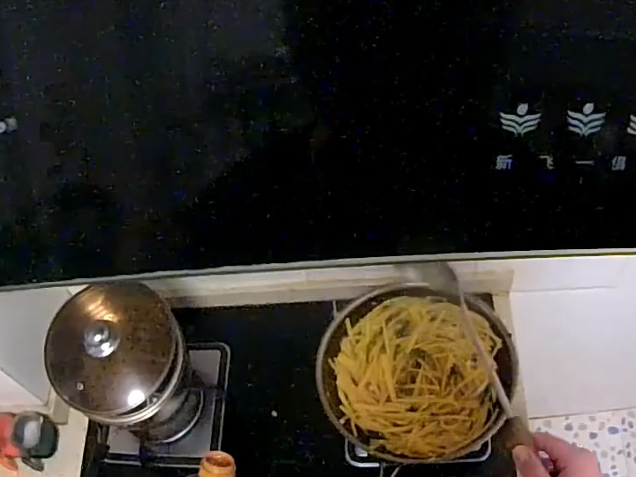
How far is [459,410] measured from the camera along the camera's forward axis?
2.499 ft

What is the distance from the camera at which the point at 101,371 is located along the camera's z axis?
790 millimetres

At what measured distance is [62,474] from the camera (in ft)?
2.911

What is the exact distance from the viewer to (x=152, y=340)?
80.4cm

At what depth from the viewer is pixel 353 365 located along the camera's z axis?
0.823 meters

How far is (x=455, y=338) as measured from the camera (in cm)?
82.7
